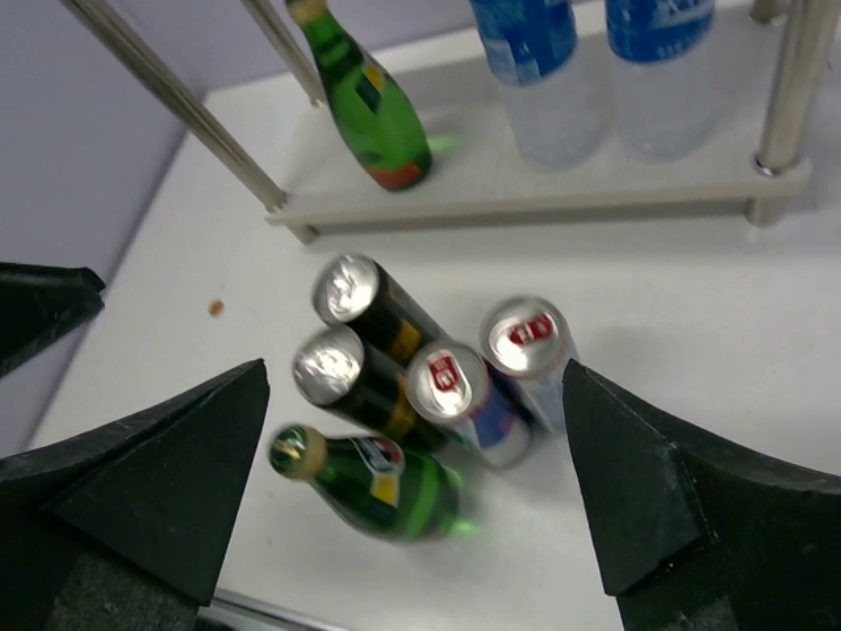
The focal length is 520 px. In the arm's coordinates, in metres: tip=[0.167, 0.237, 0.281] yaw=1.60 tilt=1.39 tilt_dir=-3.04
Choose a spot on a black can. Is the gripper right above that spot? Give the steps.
Black can: at (358, 295)
Where the gripper would land: (578, 509)
Offset right in the picture ≈ -0.105 m
Offset up in the picture ≈ 0.124 m
Picture right, in the arm's axes = (cos(yaw), sin(yaw)) = (cos(1.60), sin(1.60)) = (-0.029, 1.000)
Picture up, in the arm's axes = (-sin(yaw), cos(yaw)) = (-1.000, -0.029)
Move = offset right * picture right + offset up * picture up = -0.105 * (-0.029, 1.000) + 0.124 * (-1.000, -0.029) = (-0.121, -0.109) m
Target = tip + move = (0.167, 0.237) + (-0.121, -0.109) = (0.046, 0.128) m
Length of the move = sqrt((-0.121)^2 + (-0.109)^2) = 0.163 m
Lined up (within 0.02 m)? 0.163 >= 0.02, so no
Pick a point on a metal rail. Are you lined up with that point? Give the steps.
Metal rail: at (147, 62)
Where the gripper would land: (578, 509)
Offset right in the picture ≈ -0.251 m
Offset up in the picture ≈ 0.314 m
Picture right, in the arm's axes = (cos(yaw), sin(yaw)) = (cos(1.60), sin(1.60)) = (-0.029, 1.000)
Picture up, in the arm's axes = (-sin(yaw), cos(yaw)) = (-1.000, -0.029)
Move = offset right * picture right + offset up * picture up = -0.251 * (-0.029, 1.000) + 0.314 * (-1.000, -0.029) = (-0.307, -0.260) m
Target = tip + move = (0.167, 0.237) + (-0.307, -0.260) = (-0.140, -0.023) m
Length of the move = sqrt((-0.307)^2 + (-0.260)^2) = 0.402 m
Lined up (within 0.02 m)? 0.402 >= 0.02, so no
